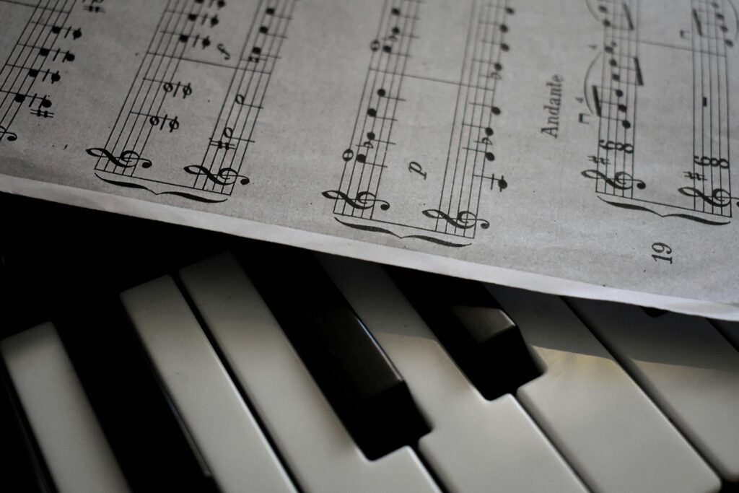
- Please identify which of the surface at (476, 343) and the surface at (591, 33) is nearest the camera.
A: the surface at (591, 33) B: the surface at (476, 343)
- B
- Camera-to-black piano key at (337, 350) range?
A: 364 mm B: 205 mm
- B
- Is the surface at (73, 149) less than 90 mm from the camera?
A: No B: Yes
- A
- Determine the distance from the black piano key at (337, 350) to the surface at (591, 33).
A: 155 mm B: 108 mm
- B
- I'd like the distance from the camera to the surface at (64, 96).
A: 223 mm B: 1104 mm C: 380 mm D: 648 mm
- A
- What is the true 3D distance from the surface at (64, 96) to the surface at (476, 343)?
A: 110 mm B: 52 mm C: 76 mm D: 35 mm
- A
